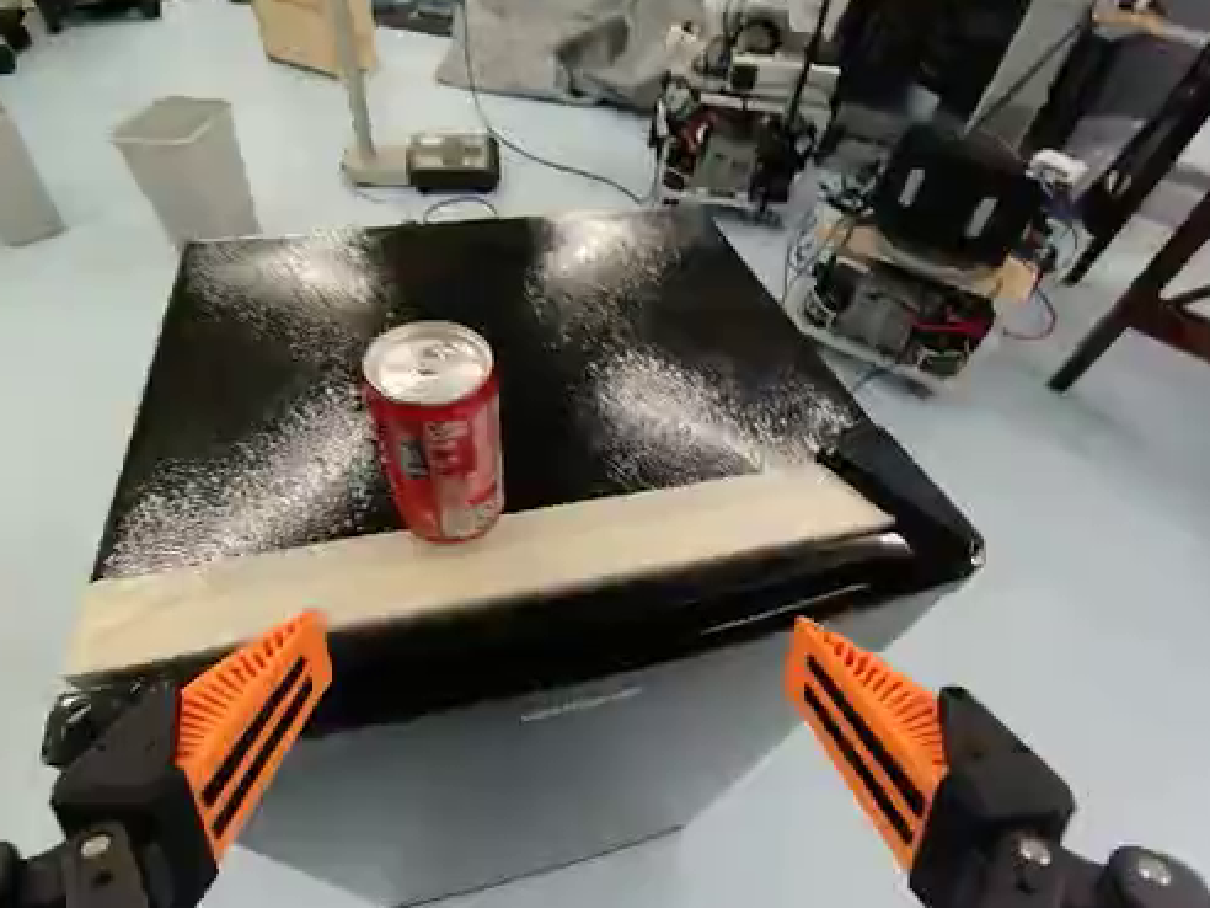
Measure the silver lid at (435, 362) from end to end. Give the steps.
Real size ≈ 5.5 cm
Edge pixels: (365, 362), (493, 362)
Size in pixels = 493 − 365 = 128 px
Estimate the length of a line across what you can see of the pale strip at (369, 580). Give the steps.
Real size ≈ 42.3 cm
Edge pixels: (79, 631), (859, 495)
Size in pixels = √((859 − 79)² + (631 − 495)²) = 792 px
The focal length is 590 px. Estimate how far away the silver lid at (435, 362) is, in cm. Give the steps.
Distance from the camera = focal length × real size ÷ size in pixels = 590 × 5.5 ÷ 128 = 25.4 cm
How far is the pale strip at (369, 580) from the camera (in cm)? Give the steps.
Distance from the camera = focal length × real size ÷ size in pixels = 590 × 42.3 ÷ 792 = 31.5 cm
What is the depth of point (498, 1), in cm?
361.1
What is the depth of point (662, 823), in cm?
79.5
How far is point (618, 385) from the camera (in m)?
0.412
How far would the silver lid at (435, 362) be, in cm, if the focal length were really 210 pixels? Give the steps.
Distance from the camera = focal length × real size ÷ size in pixels = 210 × 5.5 ÷ 128 = 9.0 cm
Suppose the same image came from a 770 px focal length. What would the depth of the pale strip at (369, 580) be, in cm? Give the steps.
Distance from the camera = focal length × real size ÷ size in pixels = 770 × 42.3 ÷ 792 = 41.1 cm
